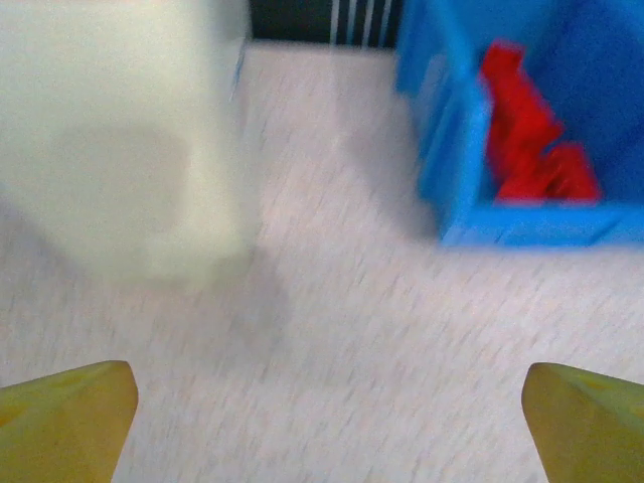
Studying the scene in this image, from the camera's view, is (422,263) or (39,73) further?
(422,263)

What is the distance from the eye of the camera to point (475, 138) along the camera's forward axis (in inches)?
8.43

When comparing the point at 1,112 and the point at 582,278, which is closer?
the point at 1,112

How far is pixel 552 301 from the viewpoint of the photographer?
27.5 cm

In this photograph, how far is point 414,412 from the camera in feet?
0.761

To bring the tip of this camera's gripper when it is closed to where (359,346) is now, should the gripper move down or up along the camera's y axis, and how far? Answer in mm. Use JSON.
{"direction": "down", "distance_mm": 34}

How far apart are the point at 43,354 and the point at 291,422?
16.0 cm

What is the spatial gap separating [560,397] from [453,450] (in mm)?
170

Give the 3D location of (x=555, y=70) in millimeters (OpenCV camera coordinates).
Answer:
(204, -149, 338)

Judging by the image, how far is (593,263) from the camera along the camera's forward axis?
294mm

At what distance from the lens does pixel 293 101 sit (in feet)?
1.250

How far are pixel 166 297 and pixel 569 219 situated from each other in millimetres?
273

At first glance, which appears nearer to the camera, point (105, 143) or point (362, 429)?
point (105, 143)

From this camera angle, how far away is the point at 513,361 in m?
0.251

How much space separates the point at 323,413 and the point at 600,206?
218 millimetres

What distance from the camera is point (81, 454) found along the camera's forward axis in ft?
0.246

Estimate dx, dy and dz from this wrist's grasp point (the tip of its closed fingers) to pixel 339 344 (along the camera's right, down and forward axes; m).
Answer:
(0.010, 0.033, 0.159)

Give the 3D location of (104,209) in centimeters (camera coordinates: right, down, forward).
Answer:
(-10.7, -1.5, 19.0)

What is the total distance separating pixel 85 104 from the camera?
13.6 cm

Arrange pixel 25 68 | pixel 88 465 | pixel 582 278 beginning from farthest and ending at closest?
pixel 582 278 > pixel 25 68 > pixel 88 465

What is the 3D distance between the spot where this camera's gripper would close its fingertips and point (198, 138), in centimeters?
11.3

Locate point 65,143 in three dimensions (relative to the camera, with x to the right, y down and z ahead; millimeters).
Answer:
(-101, -38, 153)

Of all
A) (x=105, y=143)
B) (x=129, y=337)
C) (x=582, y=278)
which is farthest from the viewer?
(x=582, y=278)

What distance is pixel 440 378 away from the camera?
0.798 ft

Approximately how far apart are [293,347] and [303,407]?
36 mm

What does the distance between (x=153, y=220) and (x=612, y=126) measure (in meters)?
0.312

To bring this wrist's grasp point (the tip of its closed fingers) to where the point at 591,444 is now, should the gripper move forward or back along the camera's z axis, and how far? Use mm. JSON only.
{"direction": "back", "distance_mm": 23}
